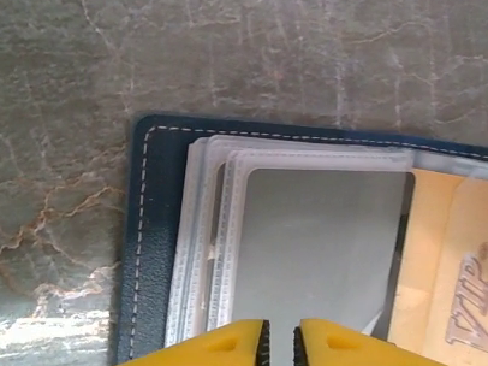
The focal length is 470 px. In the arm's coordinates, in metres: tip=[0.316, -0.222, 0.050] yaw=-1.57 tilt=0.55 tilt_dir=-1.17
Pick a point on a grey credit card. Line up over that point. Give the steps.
Grey credit card: pixel (319, 237)
Going straight down, the gripper lands at: (226, 283)
Error right in the image ≈ 0.029 m
Error up in the image ≈ 0.005 m
Image right, in the arm's axes = (cos(yaw), sin(yaw)) = (cos(-1.57), sin(-1.57)) = (0.001, -1.000)
Image up, in the arm's axes = (-sin(yaw), cos(yaw)) = (1.000, 0.001)
Move = error right × image right + error up × image up = 0.029 × (0.001, -1.000) + 0.005 × (1.000, 0.001) = (0.005, -0.029) m
New position = tip + move = (0.316, -0.222) + (0.005, -0.029) = (0.321, -0.251) m
Length of the move = √(0.005² + (-0.029)²) = 0.029 m
Lined up already (within 0.02 m)? 0.029 ≥ 0.02, so no
